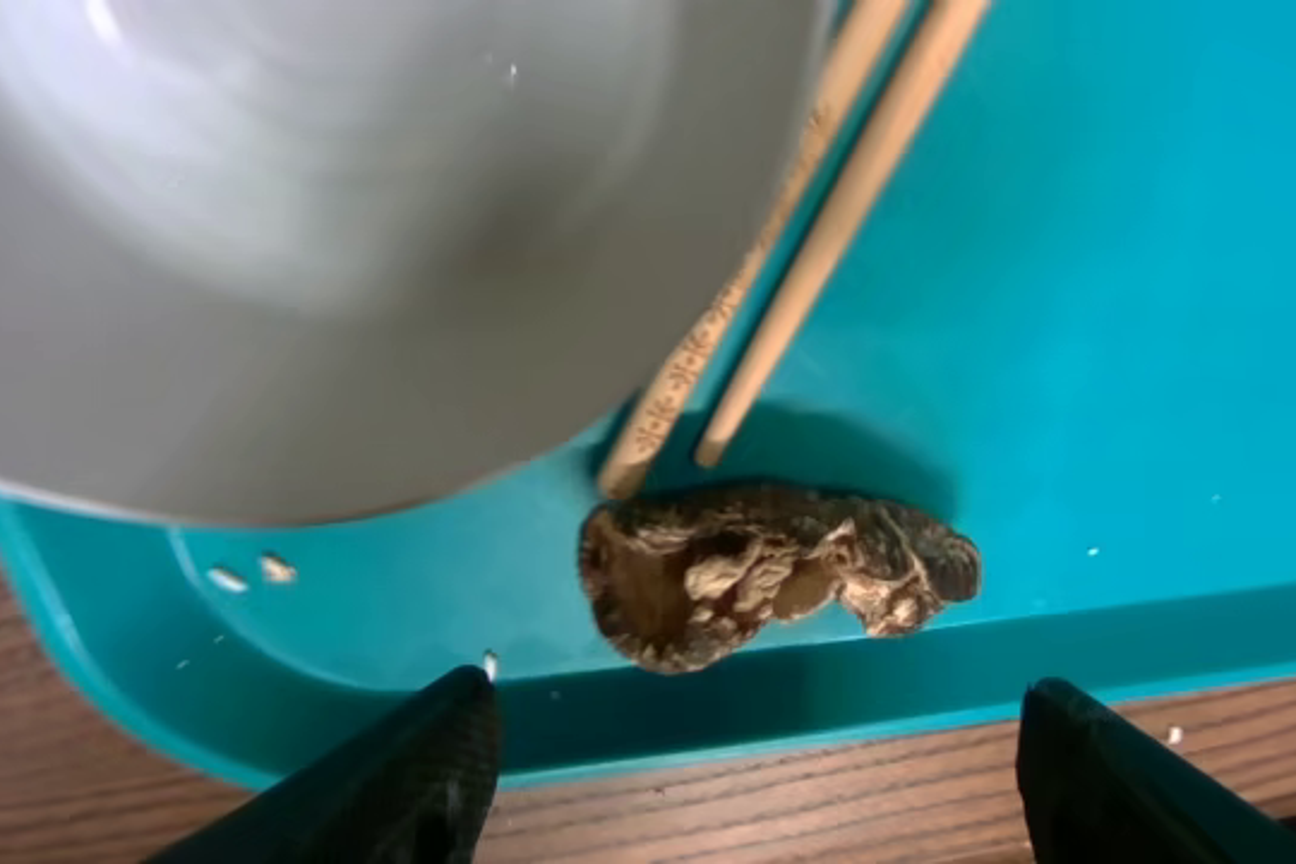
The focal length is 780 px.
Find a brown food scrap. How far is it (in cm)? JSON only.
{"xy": [709, 562], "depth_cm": 12.7}
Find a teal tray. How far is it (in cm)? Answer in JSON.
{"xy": [1162, 346], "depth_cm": 15.0}
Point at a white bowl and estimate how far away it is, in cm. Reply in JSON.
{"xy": [380, 217], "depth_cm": 11.8}
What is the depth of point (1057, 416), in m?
0.152
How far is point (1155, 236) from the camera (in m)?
0.140
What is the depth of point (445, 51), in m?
0.109
